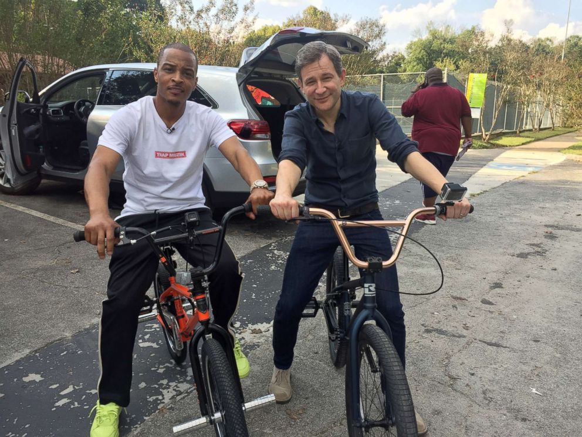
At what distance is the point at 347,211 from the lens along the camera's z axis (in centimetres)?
254

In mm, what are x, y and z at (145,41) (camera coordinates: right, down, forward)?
(-4666, -5661, 14961)

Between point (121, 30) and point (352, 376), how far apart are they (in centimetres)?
1540

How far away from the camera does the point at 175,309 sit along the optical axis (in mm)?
2527

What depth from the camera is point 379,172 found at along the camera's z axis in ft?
33.3

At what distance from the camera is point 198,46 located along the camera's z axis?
1357 centimetres

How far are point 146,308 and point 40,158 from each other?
4.54m

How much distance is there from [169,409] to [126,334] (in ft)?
1.94

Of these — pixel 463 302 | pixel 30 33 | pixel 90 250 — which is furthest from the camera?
pixel 30 33

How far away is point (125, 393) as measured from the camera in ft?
7.68

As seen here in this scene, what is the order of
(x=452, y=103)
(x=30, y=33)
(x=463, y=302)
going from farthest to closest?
(x=30, y=33) → (x=452, y=103) → (x=463, y=302)

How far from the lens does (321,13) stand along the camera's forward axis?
22812 mm

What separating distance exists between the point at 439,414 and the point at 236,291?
1.31 metres

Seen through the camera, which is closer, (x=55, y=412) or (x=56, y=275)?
(x=55, y=412)

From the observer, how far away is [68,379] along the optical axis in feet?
9.32

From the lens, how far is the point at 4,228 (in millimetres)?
5562

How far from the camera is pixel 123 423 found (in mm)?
2475

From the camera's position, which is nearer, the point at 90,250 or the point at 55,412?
the point at 55,412

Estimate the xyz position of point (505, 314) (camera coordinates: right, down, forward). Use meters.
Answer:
(1.72, 0.77, 3.74)

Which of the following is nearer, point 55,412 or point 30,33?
point 55,412

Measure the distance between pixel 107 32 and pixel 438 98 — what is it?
10.5 metres

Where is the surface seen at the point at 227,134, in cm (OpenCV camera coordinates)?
(-36, -47, 264)

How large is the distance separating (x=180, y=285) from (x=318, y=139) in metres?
1.03
